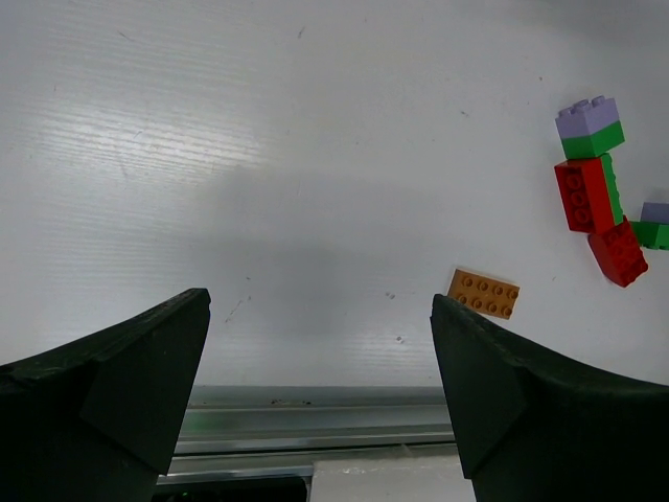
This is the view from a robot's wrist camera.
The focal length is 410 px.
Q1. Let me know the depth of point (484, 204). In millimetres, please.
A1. Point (484, 204) sits about 352 millimetres away.

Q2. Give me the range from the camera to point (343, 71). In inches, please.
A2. Roughly 11.9 inches from the viewpoint.

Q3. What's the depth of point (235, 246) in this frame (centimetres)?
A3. 30.7 centimetres or so.

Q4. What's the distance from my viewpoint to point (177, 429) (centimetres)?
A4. 12.3 centimetres, roughly.

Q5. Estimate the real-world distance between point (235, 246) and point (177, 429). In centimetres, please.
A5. Just about 19.5 centimetres.

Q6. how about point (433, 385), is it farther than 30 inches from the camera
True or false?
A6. False

